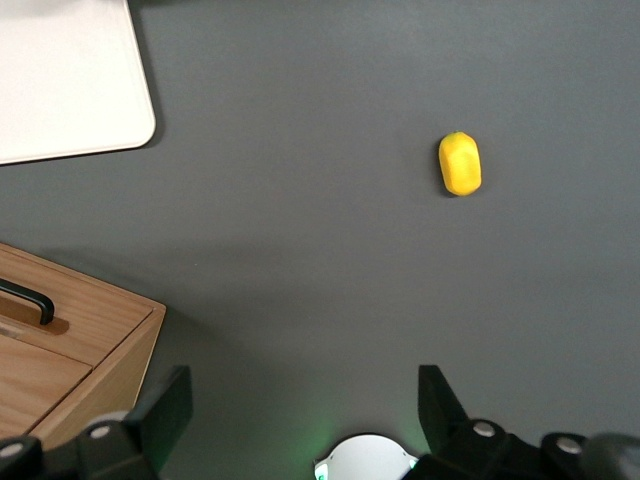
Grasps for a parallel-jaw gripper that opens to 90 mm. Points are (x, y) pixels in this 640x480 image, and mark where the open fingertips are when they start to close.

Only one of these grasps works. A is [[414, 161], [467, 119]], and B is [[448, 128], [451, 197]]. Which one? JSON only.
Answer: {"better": "B", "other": "slips"}

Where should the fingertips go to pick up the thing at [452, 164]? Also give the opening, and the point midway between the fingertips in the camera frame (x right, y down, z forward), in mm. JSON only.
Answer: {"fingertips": [[424, 159], [488, 169]], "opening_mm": 87, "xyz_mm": [173, -100, 505]}

